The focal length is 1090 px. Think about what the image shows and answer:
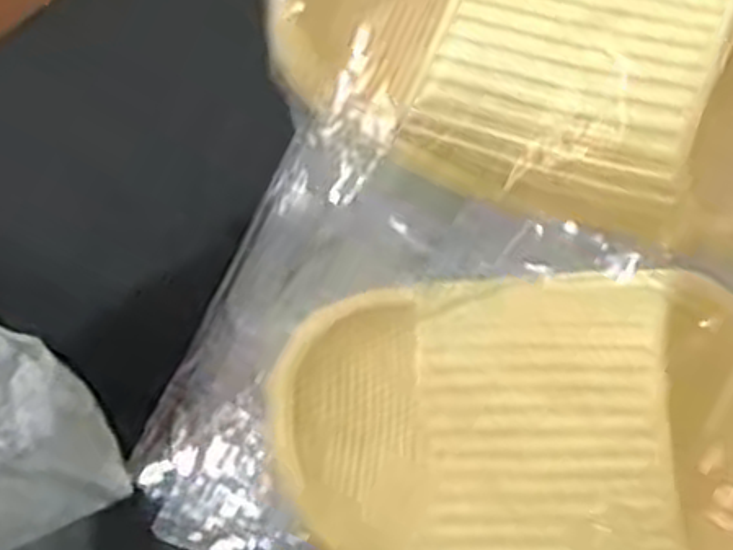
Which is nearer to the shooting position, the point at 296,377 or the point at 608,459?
the point at 608,459

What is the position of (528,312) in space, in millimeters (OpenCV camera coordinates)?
(44, 10, 297)

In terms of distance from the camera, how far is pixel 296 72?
1.023ft

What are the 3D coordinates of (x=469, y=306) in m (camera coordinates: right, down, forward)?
(0.029, 0.009, 0.307)

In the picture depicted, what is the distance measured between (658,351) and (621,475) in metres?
0.034

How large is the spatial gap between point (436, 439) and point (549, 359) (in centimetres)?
3.9

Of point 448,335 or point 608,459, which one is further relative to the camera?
point 448,335

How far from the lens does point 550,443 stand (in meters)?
0.284

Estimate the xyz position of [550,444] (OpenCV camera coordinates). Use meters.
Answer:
(0.048, 0.045, 0.283)

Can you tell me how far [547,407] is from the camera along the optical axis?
0.938ft

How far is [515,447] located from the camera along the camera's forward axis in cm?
28.9

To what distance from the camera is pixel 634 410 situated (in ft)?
0.894

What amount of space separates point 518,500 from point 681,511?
0.045 metres

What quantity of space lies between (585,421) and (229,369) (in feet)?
0.589

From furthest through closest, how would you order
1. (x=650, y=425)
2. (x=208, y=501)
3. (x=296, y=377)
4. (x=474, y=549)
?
(x=208, y=501)
(x=296, y=377)
(x=474, y=549)
(x=650, y=425)

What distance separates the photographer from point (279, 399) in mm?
339

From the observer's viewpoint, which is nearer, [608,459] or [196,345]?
[608,459]

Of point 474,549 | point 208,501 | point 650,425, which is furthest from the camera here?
point 208,501

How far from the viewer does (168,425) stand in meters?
0.421

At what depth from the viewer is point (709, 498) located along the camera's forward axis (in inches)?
10.73

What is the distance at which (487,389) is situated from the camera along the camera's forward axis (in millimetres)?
296

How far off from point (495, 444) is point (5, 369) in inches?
10.19

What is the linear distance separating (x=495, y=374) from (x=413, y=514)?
0.046 metres
